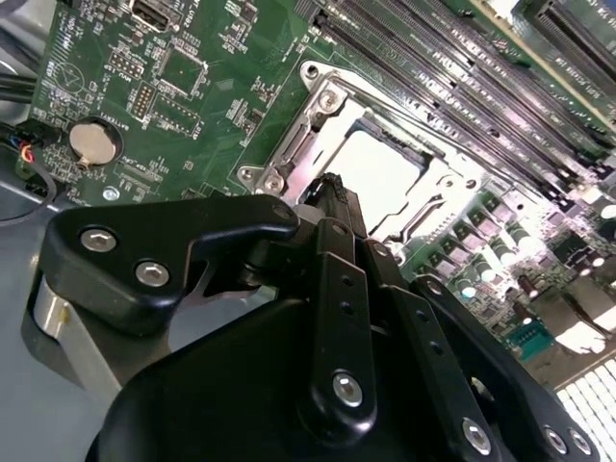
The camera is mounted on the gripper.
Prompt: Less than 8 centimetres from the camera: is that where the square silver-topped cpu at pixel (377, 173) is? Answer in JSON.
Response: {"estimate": false}

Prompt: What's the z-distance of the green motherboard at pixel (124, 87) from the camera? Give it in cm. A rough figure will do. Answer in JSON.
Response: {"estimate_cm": 16}

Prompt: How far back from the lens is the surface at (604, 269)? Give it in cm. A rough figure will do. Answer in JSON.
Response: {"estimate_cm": 21}

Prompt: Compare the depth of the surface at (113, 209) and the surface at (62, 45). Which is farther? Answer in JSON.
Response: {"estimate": "surface at (62, 45)"}

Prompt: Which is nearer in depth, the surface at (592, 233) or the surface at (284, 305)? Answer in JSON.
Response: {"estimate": "surface at (284, 305)"}

